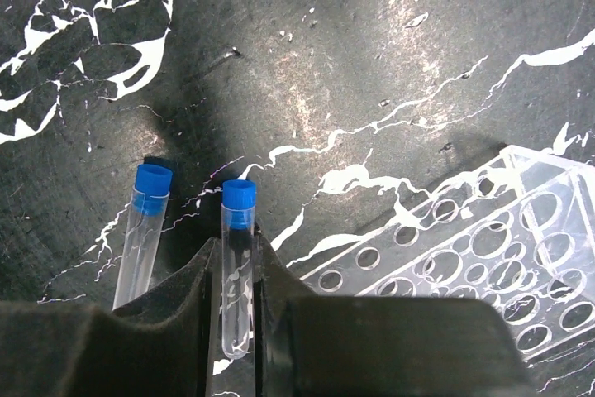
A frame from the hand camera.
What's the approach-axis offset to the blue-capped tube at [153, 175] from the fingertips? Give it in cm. 0.7 centimetres or so.
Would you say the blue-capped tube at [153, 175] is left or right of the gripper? That's left.
